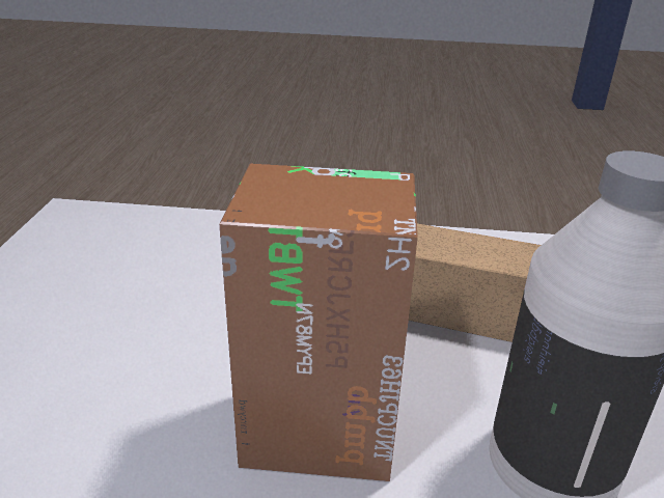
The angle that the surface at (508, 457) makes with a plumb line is 0 deg.
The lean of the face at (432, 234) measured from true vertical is 90 deg.
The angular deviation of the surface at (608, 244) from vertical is 32 deg.
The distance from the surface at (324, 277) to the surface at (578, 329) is 11 cm.
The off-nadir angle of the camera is 59 deg.
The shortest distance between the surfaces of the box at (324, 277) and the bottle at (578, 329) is 5 cm.
